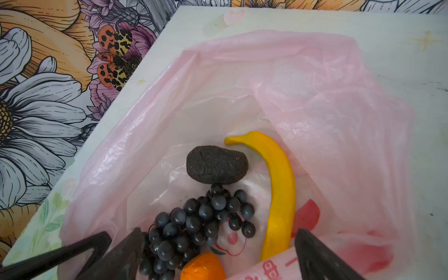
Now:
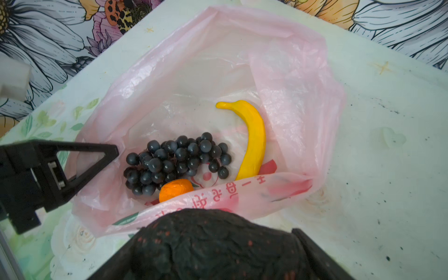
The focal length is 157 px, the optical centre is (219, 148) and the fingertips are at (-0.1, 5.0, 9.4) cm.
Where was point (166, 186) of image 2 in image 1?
[185, 271]
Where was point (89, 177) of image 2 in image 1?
out of view
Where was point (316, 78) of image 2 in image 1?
[356, 99]
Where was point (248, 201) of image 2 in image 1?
out of view
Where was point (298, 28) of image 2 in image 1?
[313, 39]
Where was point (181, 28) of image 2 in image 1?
[154, 86]
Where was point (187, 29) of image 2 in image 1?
[162, 83]
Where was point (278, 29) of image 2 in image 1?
[282, 47]
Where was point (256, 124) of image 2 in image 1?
[276, 160]
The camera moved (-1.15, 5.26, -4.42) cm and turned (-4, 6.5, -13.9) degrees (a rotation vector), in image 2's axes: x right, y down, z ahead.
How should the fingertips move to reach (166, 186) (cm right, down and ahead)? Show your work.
Same point in image 1: (185, 271)
Lens distortion: small
Corrected for the turn = (185, 271) rotated by (4, -6.5, 13.9) degrees = (141, 245)
Shift in y = 245 - 186 = 59 px
Pixels from centre = 245 - 148 = 97 px
Depth = (focal length · move down - pixels from centre · move ahead) / shift = (157 · 5.26 - 97 · (-4.42)) / 59 = (825.82 - (-428.74)) / 59 = 1254.56 / 59 = 21.3 cm
Right of the camera ≈ -7.2 cm
Down from the camera ≈ 4.9 cm
Offset = (right, down, depth) - fingertips = (-7.2, 4.9, 21.3) - (-0.1, 5.0, 9.4) = (-7.1, -0.1, 11.9) cm
Would closing now pinch that exact spot? no
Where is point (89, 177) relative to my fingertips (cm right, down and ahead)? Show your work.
Same point in image 1: out of view, so can't triangulate
Depth ≈ 18.8 cm
Right of the camera ≈ -15.5 cm
Down from the camera ≈ 3.2 cm
Offset = (right, down, depth) - fingertips = (-15.5, 3.2, 18.8) - (-0.1, 5.0, 9.4) = (-15.4, -1.8, 9.4) cm
Would closing now pinch that exact spot? no
